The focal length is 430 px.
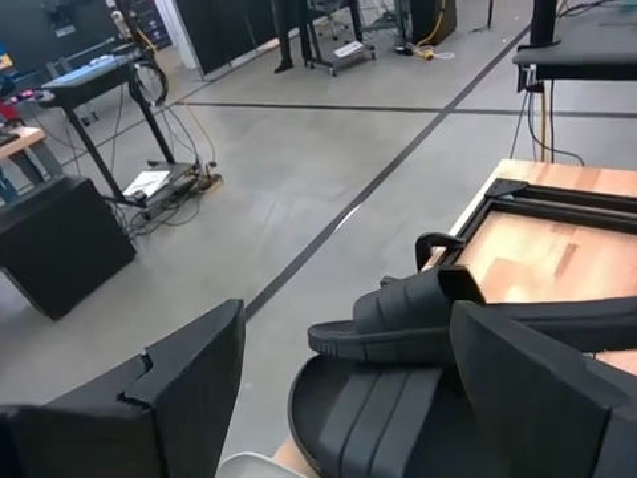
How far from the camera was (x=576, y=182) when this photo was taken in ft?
2.57

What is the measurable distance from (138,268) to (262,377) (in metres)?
1.25

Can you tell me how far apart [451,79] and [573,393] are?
3786 mm

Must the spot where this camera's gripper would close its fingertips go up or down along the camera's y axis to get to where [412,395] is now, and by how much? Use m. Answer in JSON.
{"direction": "down", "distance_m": 0.094}

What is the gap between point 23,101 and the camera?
2.62 metres

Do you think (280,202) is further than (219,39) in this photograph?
No

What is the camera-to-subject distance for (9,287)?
275.2 cm

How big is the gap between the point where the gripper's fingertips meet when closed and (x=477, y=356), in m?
0.03

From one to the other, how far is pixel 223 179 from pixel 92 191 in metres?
1.01

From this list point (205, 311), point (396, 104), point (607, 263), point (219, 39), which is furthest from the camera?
point (219, 39)

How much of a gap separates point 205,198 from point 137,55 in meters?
0.99

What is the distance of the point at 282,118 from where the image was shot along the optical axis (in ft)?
12.49

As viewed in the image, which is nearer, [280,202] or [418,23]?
[280,202]

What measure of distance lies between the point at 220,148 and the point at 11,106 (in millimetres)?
1507

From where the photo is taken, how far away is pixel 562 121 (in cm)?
254.9

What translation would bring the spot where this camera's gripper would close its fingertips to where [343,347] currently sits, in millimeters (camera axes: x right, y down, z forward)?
(14, 79, 284)

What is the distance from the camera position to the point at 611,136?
230.3 cm

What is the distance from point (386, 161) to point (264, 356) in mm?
1518

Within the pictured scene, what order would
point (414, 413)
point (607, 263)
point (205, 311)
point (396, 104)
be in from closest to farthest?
point (414, 413) → point (607, 263) → point (205, 311) → point (396, 104)

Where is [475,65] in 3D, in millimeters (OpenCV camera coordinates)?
(1292, -1425, 3559)

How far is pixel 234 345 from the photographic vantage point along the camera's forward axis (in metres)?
0.09

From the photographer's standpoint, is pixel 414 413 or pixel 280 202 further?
pixel 280 202

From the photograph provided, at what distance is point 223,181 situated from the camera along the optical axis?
314.3 cm

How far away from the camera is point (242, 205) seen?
2.80 m

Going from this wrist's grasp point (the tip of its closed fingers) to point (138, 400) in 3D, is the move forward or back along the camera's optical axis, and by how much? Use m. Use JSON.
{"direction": "back", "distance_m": 0.052}

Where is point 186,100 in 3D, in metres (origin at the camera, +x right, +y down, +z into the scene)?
(-1.548, -1.620, 4.996)

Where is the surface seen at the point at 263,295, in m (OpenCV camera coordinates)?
(-0.265, 0.271, 2.055)
